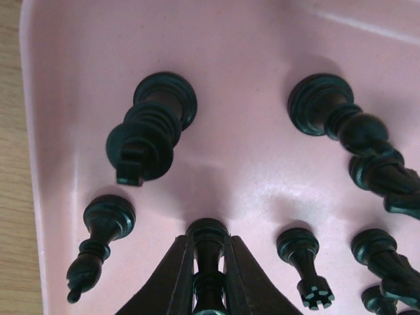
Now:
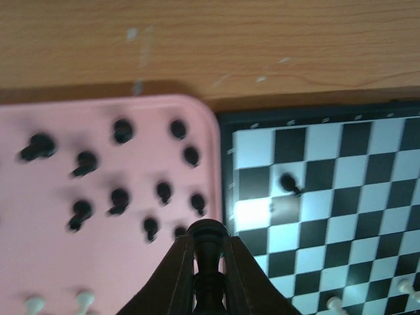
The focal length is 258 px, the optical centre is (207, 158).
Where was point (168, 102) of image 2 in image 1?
out of view
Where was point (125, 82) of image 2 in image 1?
out of view
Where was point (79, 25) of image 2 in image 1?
out of view
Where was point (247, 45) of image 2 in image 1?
out of view
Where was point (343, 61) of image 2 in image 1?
out of view
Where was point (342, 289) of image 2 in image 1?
out of view
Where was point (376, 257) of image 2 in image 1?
out of view
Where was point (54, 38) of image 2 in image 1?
out of view
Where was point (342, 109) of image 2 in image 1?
out of view
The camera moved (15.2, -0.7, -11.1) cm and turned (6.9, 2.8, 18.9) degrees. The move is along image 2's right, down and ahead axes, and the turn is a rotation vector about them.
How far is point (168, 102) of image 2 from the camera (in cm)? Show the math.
Match in image 1: out of view, so can't triangulate
Estimated depth ≈ 19.9 cm
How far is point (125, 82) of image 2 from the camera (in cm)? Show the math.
Match in image 1: out of view, so can't triangulate
Estimated depth ≈ 19.6 cm
